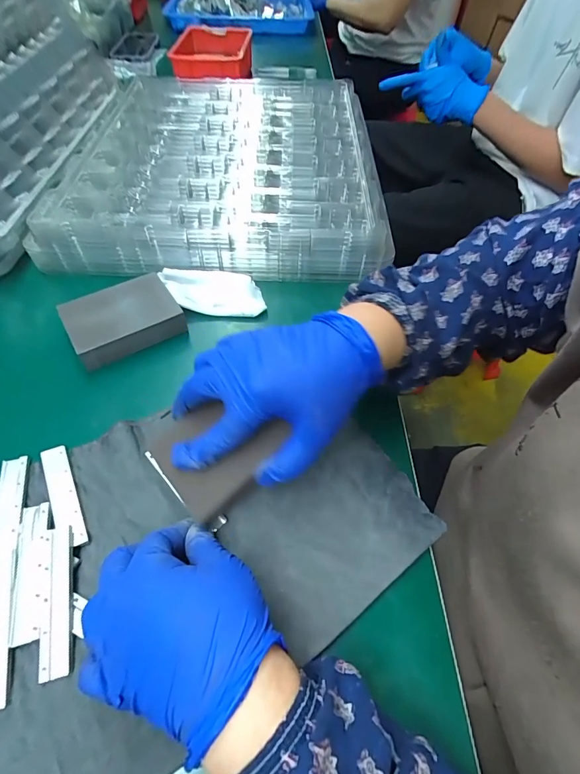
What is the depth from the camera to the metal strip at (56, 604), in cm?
23.4
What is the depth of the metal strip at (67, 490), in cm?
27.3
